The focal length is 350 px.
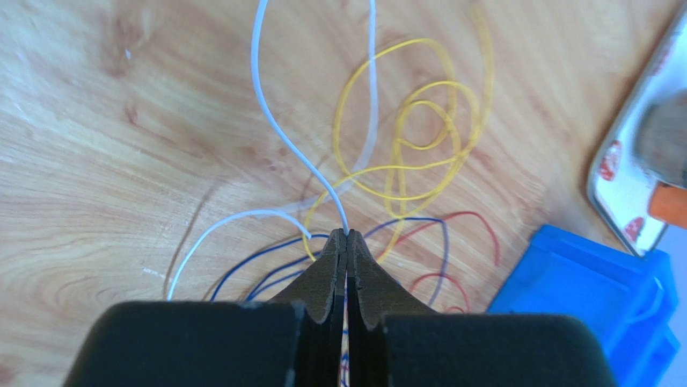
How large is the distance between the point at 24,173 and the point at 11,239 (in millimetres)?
31

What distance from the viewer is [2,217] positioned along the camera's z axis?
0.149 m

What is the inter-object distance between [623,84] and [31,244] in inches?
21.31

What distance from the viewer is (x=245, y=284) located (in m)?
0.222

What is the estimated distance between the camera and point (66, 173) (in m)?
0.156

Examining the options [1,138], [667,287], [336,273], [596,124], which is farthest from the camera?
[596,124]

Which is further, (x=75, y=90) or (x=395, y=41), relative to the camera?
(x=395, y=41)

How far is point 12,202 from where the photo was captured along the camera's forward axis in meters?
0.149

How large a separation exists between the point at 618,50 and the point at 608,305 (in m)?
0.265

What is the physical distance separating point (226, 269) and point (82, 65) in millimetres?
126

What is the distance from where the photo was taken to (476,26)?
0.834 ft

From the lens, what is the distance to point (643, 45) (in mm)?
392

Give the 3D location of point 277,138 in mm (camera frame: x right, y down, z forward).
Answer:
(-41, -34, 203)

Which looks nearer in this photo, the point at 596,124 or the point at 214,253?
the point at 214,253

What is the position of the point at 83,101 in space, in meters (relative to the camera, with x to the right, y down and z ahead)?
(-0.116, -0.042, 0.151)

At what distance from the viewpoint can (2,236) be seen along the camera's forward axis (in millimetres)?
151

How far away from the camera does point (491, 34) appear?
0.264 metres
